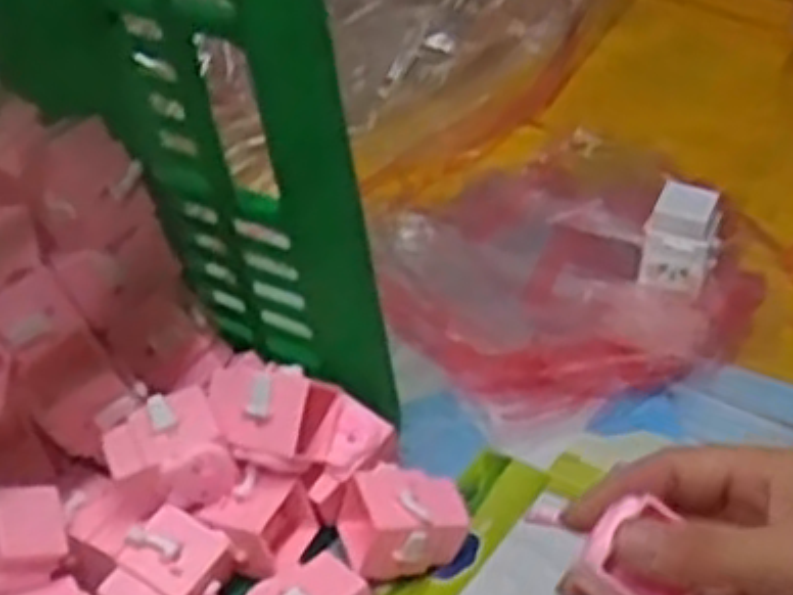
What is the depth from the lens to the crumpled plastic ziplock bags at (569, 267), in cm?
66.8
